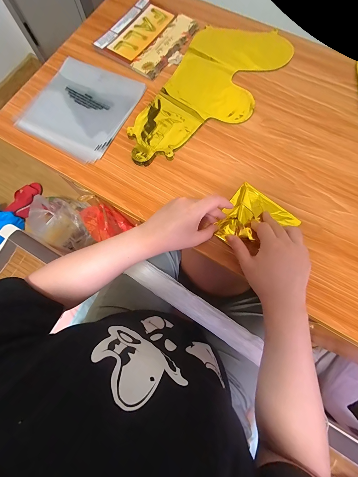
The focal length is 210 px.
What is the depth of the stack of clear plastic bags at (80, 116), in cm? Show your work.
Endpoints: (105, 70), (54, 146)
Real size ≈ 19.2 cm
Size in pixels = sqrt((105 - 54)^2 + (146 - 70)^2) = 92 px
Distance from the camera = focal length * real size / size in pixels = 210 * 19.2 / 92 = 43.8 cm
